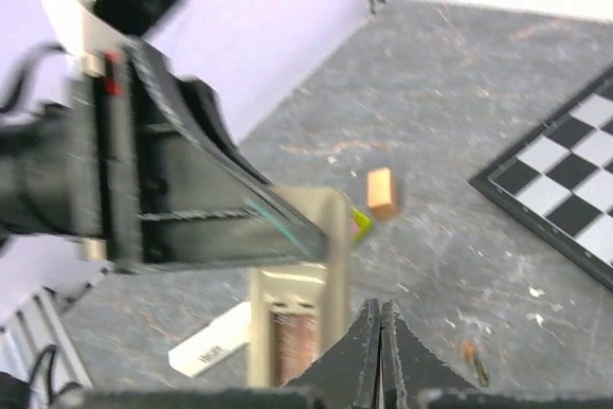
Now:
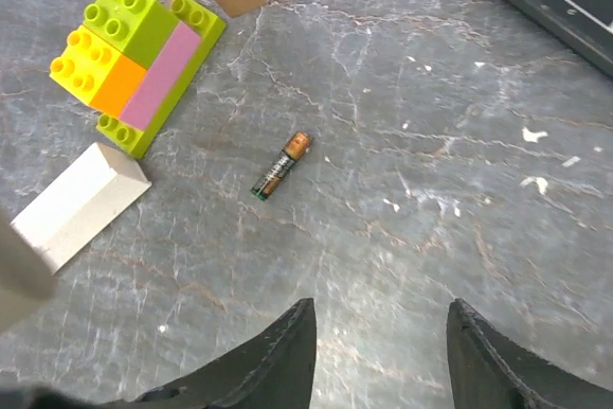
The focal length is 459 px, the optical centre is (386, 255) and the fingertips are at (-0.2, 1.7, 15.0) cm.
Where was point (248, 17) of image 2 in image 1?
[386, 222]
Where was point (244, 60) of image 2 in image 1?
[379, 242]
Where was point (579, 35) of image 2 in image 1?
[561, 243]
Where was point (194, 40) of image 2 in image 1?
[356, 230]
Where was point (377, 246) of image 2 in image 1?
[438, 346]
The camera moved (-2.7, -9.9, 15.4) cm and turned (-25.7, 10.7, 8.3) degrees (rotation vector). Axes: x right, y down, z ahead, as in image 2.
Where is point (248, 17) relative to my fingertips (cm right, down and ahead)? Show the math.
In image 1: (386, 222)
Lens distortion: small
Corrected for the turn = (386, 222) rotated by (25.7, -10.7, -8.3) degrees = (269, -4)
Parallax in x = 269 - 248 = 21 px
Pixels from centre = 269 - 386 = -117 px
Depth = (focal length * move right - pixels from centre * move ahead) / parallax = (459 * (-2.7) - (-117) * 15.4) / 21 = (-1239.3 - (-1801.8)) / 21 = 562.5 / 21 = 26.8 cm
Right of the camera: about -8.1 cm
Down from the camera: about -14.1 cm
From the fingertips = (right, down, depth) - fingertips = (-8.1, -14.1, 26.8) - (-0.2, 1.7, 15.0) = (-7.9, -15.8, 11.8) cm
Between the fingers? no
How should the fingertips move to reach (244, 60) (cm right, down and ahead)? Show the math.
In image 1: (379, 242)
Lens distortion: small
Corrected for the turn = (379, 242) rotated by (25.7, -10.7, -8.3) degrees = (266, 23)
Parallax in y = 23 - 60 = -37 px
Pixels from centre = 23 - 255 = -232 px
Depth = (focal length * move down - pixels from centre * move ahead) / parallax = (459 * (-9.9) - (-232) * 15.4) / (-37) = (-4544.1 - (-3572.8)) / (-37) = -971.3 / (-37) = 26.3 cm
Right of the camera = (x - centre x) * depth / focal length = (244 - 386) * 26.3 / 459 = -8.1 cm
Down from the camera = (y - centre y) * depth / focal length = (60 - 255) * 26.3 / 459 = -11.2 cm
From the fingertips = (right, down, depth) - fingertips = (-8.1, -11.2, 26.3) - (-0.2, 1.7, 15.0) = (-7.9, -12.9, 11.3) cm
Between the fingers? no
